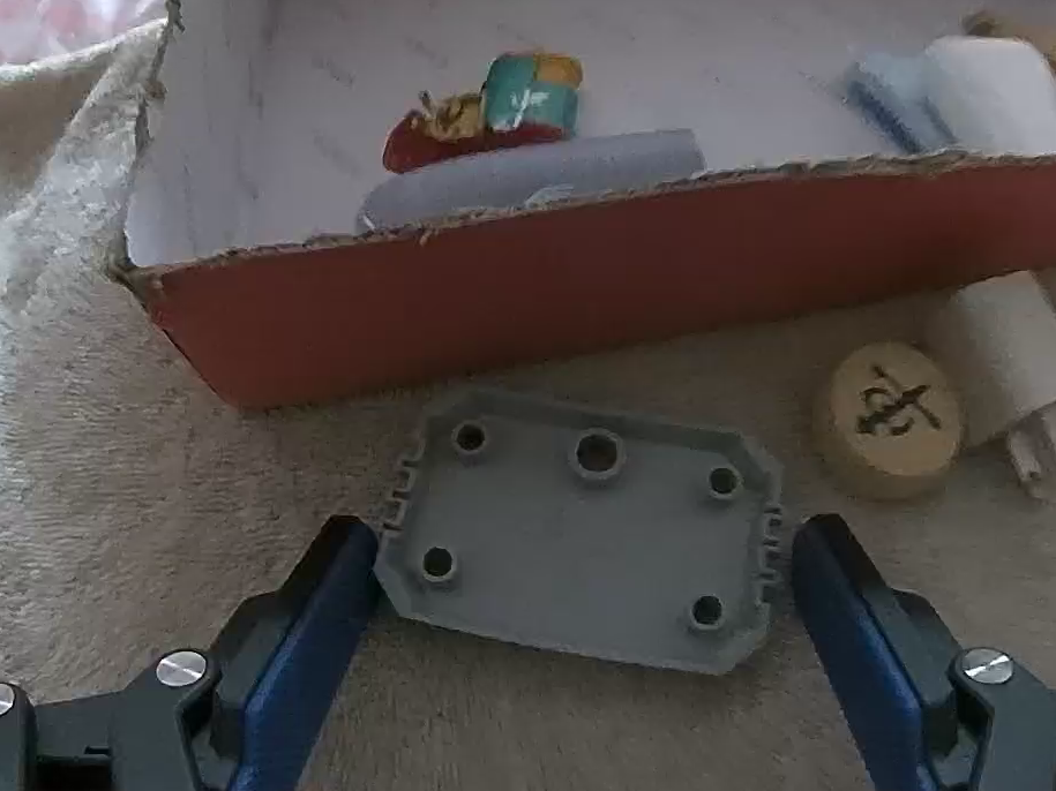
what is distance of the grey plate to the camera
11.7 cm.

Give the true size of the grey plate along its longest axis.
6.6 cm.

